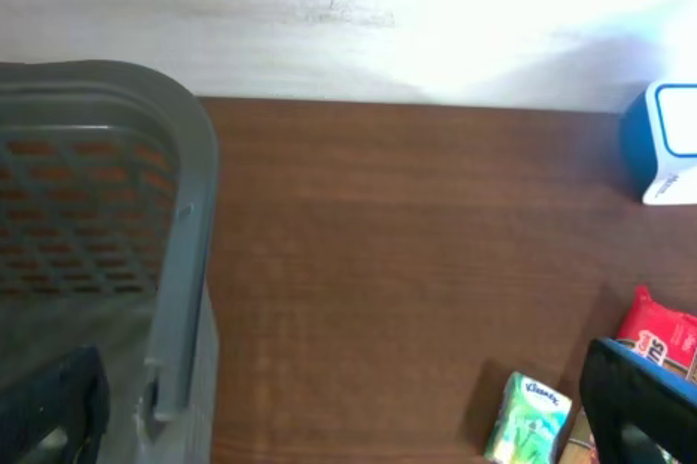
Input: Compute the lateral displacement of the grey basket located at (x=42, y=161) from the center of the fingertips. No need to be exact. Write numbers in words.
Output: eighteen centimetres to the left
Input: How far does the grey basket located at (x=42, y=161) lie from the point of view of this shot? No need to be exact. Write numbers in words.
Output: twenty-eight centimetres
